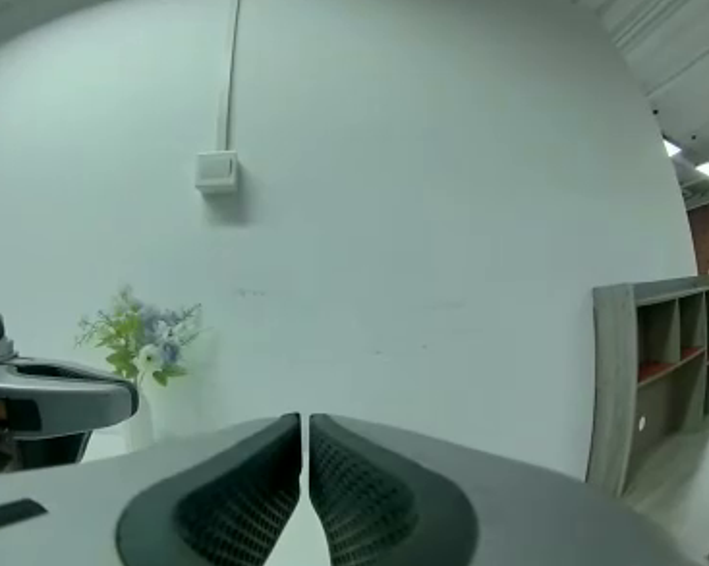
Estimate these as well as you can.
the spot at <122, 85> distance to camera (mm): 581
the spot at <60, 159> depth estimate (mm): 523
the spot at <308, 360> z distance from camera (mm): 626
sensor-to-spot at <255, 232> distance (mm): 630
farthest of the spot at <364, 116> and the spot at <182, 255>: spot at <364, 116>
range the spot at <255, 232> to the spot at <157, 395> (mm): 439
